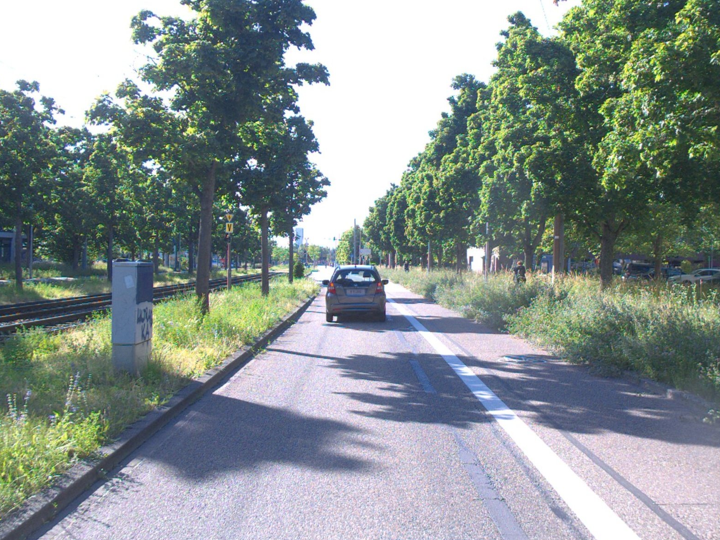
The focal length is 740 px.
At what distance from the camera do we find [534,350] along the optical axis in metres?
13.6

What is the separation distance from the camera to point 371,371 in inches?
431

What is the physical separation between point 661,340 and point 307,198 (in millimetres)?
31247

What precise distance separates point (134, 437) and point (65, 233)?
69.0 m

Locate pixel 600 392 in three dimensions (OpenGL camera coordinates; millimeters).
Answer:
(2942, -1434, -9018)

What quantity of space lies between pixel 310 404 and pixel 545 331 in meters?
6.30

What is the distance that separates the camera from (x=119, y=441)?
244 inches

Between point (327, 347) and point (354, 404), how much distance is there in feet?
19.1

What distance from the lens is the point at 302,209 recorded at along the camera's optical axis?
39.2 metres

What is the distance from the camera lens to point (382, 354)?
13272mm

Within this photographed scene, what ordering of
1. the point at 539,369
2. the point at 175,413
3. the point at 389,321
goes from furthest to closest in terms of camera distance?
1. the point at 389,321
2. the point at 539,369
3. the point at 175,413

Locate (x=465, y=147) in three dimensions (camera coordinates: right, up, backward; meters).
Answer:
(5.88, 6.47, -41.09)

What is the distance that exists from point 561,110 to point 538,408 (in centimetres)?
1960

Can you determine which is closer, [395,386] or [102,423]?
[102,423]

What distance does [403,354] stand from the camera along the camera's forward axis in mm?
13321

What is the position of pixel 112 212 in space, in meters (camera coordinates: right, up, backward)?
(-14.77, 3.27, -44.92)

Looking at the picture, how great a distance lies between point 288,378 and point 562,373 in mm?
3937

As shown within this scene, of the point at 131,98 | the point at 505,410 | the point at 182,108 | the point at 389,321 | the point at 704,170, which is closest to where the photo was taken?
the point at 505,410

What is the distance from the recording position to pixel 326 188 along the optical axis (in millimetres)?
41015

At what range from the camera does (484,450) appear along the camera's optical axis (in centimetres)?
637

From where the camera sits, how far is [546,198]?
87.8ft

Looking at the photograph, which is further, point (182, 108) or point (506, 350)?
point (182, 108)

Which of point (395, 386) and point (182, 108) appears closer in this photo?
point (395, 386)
